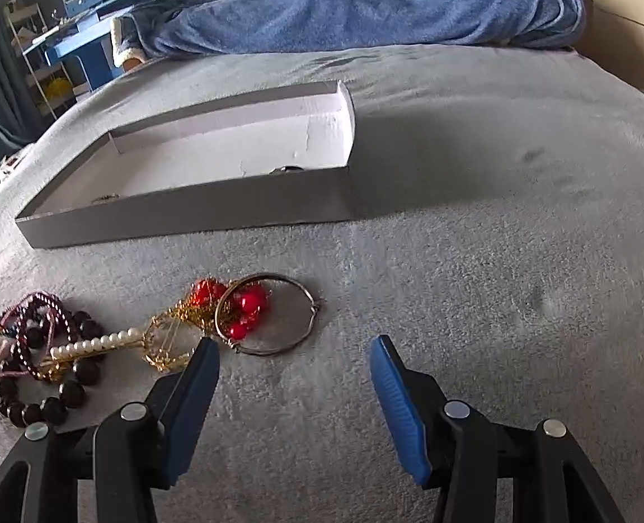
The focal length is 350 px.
Prompt: what depth is pixel (x=469, y=160) at
In centimeters, please. Number only.
Response: 24.7

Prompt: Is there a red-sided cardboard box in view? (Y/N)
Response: N

Prompt: Estimate the camera's range to the box at pixel (x=196, y=213). In centimeters, please. Number only. Write 'skip' for anything that's not in the picture.
Response: 20.5

